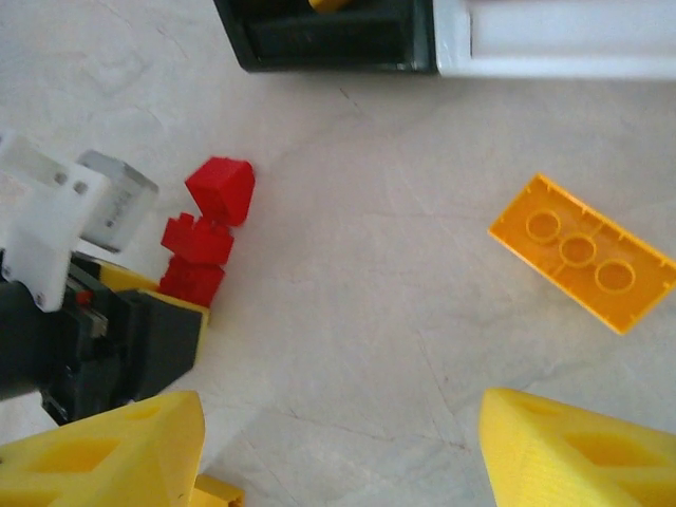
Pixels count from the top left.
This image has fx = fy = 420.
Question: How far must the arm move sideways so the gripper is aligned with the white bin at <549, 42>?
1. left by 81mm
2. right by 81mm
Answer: 2.

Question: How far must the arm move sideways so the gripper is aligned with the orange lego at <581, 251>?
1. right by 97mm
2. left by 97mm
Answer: 1.

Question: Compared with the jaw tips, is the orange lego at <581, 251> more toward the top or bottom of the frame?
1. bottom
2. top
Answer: 2.

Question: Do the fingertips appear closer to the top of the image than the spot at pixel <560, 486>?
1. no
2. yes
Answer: 2.

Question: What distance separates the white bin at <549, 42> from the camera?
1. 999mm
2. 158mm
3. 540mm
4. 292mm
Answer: 2.

